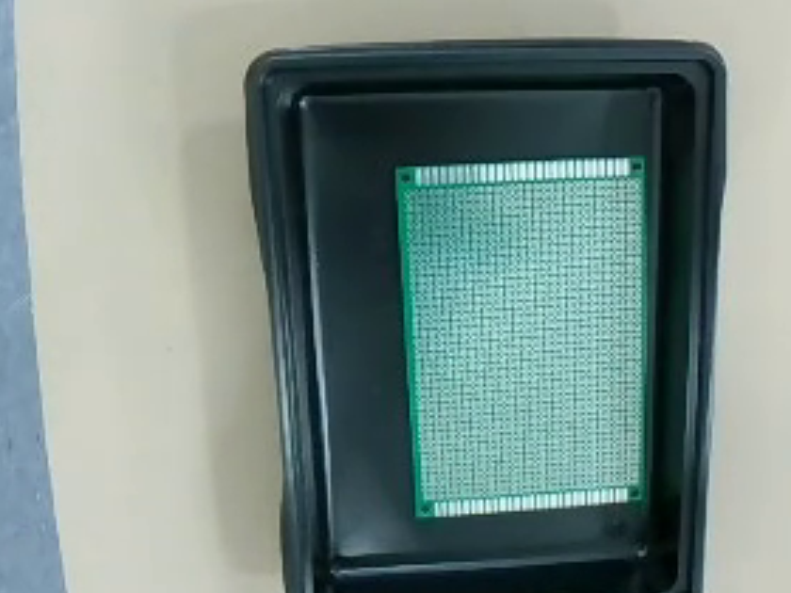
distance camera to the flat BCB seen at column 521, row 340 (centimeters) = 33.0
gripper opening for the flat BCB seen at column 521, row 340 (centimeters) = 8.1
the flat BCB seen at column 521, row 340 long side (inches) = 4.6
